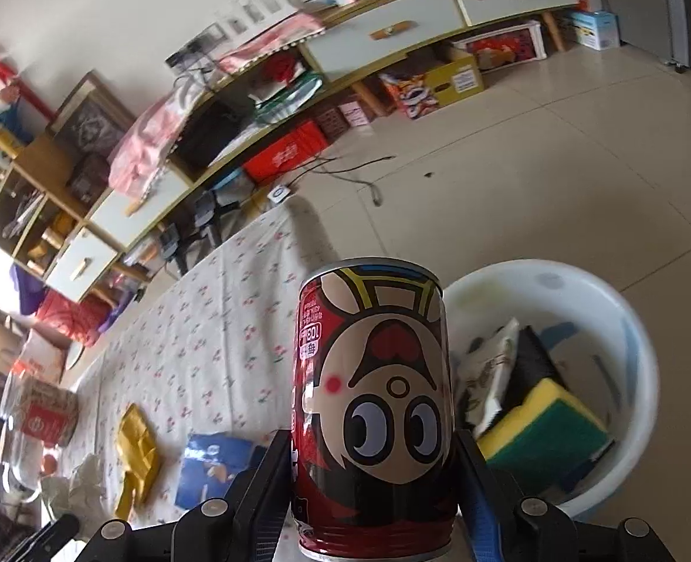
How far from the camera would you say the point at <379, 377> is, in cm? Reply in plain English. The point at <379, 377> appears at a camera distance of 9.2cm.
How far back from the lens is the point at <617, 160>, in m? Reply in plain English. The camera is separated from the point at <617, 160> by 0.620m.
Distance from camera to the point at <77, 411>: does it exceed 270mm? Yep
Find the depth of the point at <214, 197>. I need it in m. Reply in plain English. In camera coordinates, the point at <214, 197> has a depth of 1.157m.
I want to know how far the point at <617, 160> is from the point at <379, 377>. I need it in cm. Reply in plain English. The vector from the point at <617, 160> to the point at <379, 377> has a length of 85.8cm.
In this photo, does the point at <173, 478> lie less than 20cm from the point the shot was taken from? Nope
